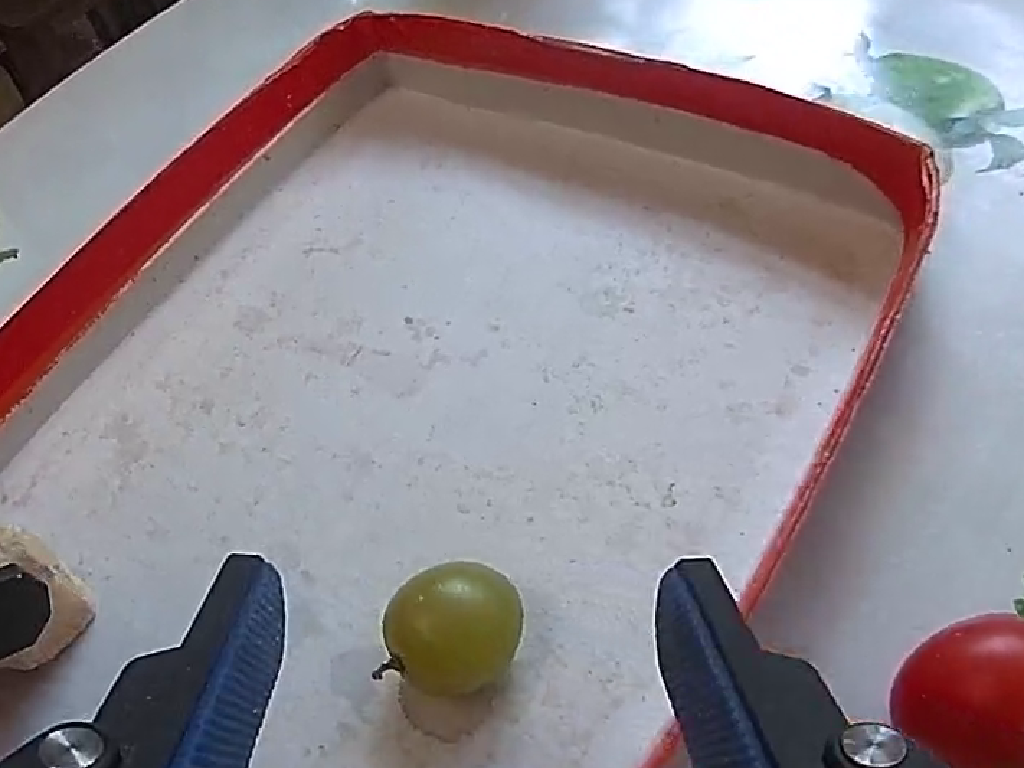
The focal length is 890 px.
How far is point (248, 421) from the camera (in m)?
0.23
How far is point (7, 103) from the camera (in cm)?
157.1
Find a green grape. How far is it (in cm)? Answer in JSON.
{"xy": [452, 627], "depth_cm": 16.0}
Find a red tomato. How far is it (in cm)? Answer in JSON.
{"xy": [981, 692], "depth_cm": 12.6}
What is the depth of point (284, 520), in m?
0.21
